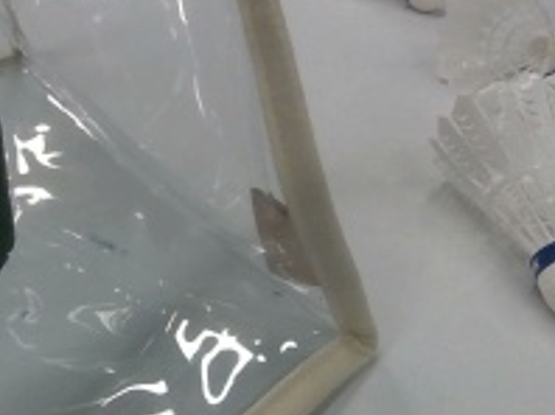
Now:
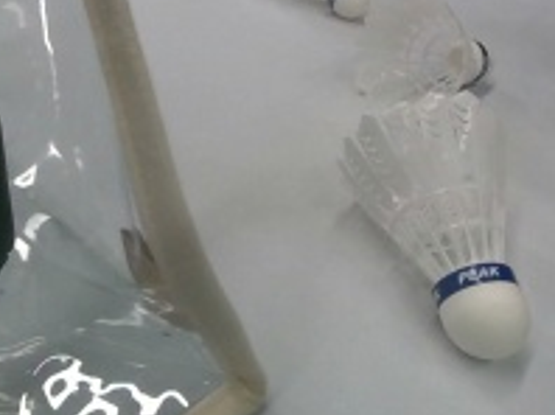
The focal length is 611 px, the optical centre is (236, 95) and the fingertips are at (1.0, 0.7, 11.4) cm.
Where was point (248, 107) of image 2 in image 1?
[334, 94]
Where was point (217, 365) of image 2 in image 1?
[331, 319]
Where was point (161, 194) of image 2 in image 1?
[299, 153]
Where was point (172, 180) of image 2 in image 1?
[308, 140]
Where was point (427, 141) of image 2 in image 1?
[524, 119]
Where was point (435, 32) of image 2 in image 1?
[518, 22]
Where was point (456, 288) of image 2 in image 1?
out of view
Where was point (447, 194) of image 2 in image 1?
[543, 169]
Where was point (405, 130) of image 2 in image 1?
[501, 108]
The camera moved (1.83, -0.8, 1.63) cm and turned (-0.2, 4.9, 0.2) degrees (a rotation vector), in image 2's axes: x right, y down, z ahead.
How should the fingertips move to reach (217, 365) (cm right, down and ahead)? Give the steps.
Match in image 1: (331, 319)
Lens distortion: small
With the camera's turn undone = (331, 319) rotated by (0.2, -4.9, -0.2) degrees = (279, 314)
Parallax in x = 279 - 217 = 62 px
Pixels from centre = 279 - 236 = 43 px
Depth = (focal length * move right - pixels from centre * move ahead) / parallax = (611 * 1.83 - 43 * 1.63) / 62 = (1118.13 - 70.09) / 62 = 1048.04 / 62 = 16.9 cm
Right of the camera = (x - centre x) * depth / focal length = (217 - 236) * 16.9 / 611 = -0.5 cm
Down from the camera = (y - centre y) * depth / focal length = (365 - 95) * 16.9 / 611 = 7.5 cm
From the fingertips = (right, down, depth) - fingertips = (-0.5, 7.5, 16.9) - (1.0, 0.7, 11.4) = (-1.5, 6.8, 5.5) cm
Between the fingers? no
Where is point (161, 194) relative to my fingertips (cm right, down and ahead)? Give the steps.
Match in image 1: (299, 153)
Lens distortion: small
With the camera's turn undone = (299, 153) rotated by (0.2, -4.9, -0.2) degrees = (247, 150)
Parallax in x = 247 - 161 = 86 px
Pixels from centre = 247 - 236 = 11 px
Depth = (focal length * move right - pixels from centre * move ahead) / parallax = (611 * 1.83 - 11 * 1.63) / 86 = (1118.13 - 17.93) / 86 = 1100.2 / 86 = 12.8 cm
Right of the camera = (x - centre x) * depth / focal length = (161 - 236) * 12.8 / 611 = -1.6 cm
Down from the camera = (y - centre y) * depth / focal length = (194 - 95) * 12.8 / 611 = 2.1 cm
From the fingertips = (right, down, depth) - fingertips = (-1.6, 2.1, 12.8) - (1.0, 0.7, 11.4) = (-2.6, 1.4, 1.4) cm
Between the fingers? maybe
